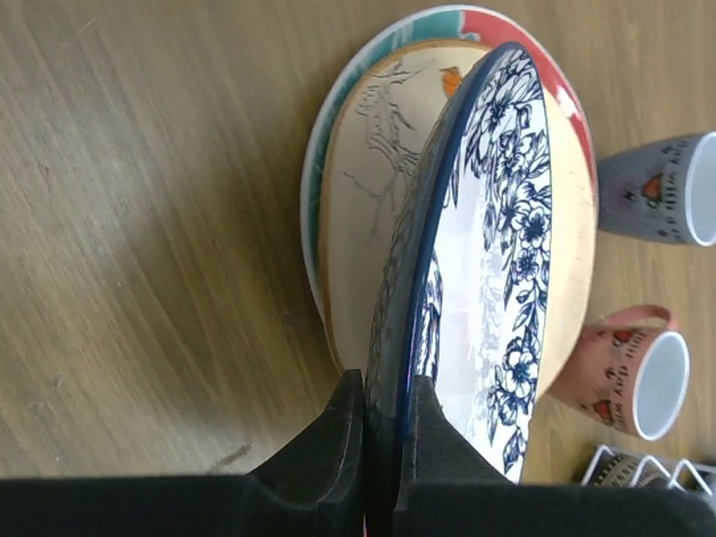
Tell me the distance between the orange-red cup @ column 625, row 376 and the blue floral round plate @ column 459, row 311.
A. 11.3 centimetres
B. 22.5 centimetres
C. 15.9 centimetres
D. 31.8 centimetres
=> C
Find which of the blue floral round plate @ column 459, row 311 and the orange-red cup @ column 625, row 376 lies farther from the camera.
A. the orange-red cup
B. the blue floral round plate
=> A
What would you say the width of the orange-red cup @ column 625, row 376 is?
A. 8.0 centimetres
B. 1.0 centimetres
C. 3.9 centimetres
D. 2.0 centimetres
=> A
